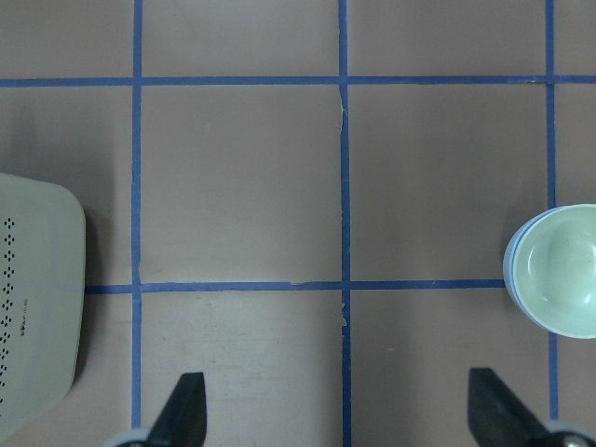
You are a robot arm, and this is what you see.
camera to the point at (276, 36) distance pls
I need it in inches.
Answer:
19.9 inches.
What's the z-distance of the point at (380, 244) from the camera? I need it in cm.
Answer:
50.2 centimetres.
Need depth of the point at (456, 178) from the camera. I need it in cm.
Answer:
50.5 centimetres.
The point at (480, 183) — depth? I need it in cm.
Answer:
50.6 centimetres.
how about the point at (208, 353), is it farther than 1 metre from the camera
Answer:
No.
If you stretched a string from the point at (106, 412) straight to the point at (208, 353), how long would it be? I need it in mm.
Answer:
134 millimetres.
